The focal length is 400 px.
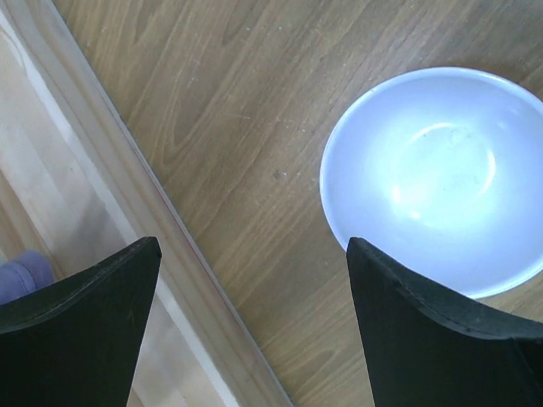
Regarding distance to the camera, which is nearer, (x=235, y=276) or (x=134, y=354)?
(x=134, y=354)

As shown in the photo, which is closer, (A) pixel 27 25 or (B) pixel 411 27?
(B) pixel 411 27

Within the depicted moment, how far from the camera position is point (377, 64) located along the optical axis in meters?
0.238

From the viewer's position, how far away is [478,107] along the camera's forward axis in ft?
0.637

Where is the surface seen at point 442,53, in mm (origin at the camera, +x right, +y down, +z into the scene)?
(97, -85, 219)

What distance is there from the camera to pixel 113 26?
1.070 feet

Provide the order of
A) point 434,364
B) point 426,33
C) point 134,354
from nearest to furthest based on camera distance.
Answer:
point 434,364 < point 134,354 < point 426,33

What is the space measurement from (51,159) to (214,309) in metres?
0.244

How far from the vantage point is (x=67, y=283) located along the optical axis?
0.319 feet

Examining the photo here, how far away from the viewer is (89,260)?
440mm

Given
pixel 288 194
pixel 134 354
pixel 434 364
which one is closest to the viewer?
pixel 434 364

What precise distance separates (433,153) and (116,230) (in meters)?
0.311

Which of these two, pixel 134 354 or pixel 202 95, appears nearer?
pixel 134 354

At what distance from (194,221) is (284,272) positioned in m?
0.094

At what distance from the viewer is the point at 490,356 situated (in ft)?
0.179

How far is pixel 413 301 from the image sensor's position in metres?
0.085

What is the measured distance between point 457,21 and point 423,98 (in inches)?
2.10

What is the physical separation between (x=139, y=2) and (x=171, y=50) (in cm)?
4.7

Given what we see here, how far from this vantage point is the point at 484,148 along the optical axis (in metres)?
0.221

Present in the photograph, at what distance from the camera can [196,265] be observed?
1.149 ft

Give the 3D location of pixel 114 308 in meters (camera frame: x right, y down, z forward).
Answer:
(-0.043, 0.028, 0.106)

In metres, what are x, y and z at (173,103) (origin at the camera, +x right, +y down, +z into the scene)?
(-0.081, -0.083, 0.321)

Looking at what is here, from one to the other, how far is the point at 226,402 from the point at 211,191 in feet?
0.576
